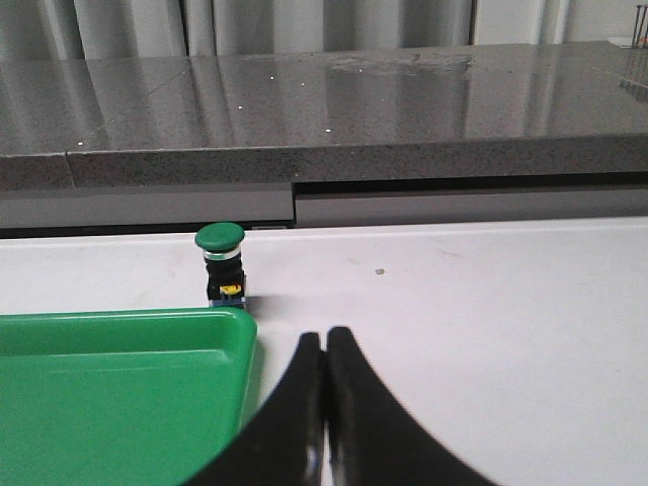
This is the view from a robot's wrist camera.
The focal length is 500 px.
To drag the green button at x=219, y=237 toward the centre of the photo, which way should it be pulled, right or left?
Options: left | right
right
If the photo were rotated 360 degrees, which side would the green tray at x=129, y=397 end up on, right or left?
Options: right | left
left
